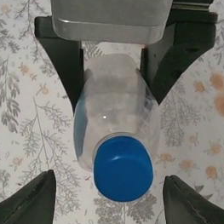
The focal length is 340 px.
Less than 8 centimeters between the lens and the blue cap at 124,168?
No.

How far apart, point to point, are the blue cap at 124,168 and pixel 184,173?
35.5 centimeters.

Let me check the distance from pixel 156,37 to pixel 128,180.
7.2 centimeters.

Give me the range from the camera to pixel 56,7.
11.5 centimeters.

How far is pixel 154,142 from where the picture was taken?
20.6 centimeters.

If you stretched a string from pixel 154,142 straight to pixel 78,213, how long would it be?
26.9 centimeters.

pixel 128,180 further from lens than pixel 78,213
No.

Which is nearer in depth, pixel 52,68 or pixel 156,37?
Pixel 156,37.

